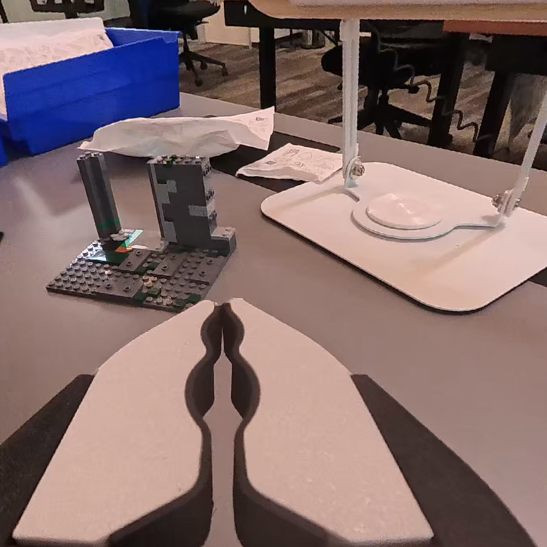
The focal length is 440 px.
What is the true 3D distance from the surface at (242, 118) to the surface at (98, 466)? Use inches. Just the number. 24.8
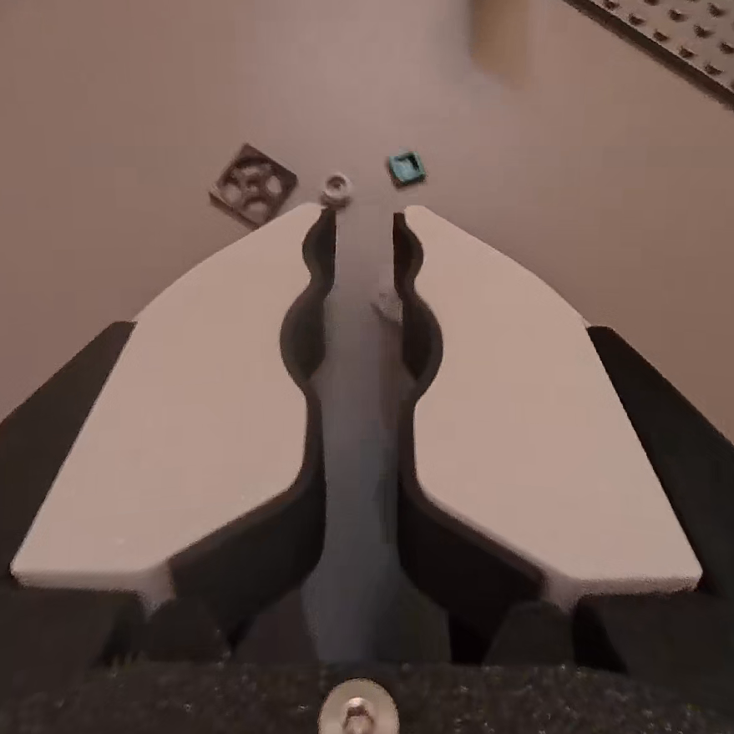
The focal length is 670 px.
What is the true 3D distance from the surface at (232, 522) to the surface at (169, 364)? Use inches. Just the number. 1.0
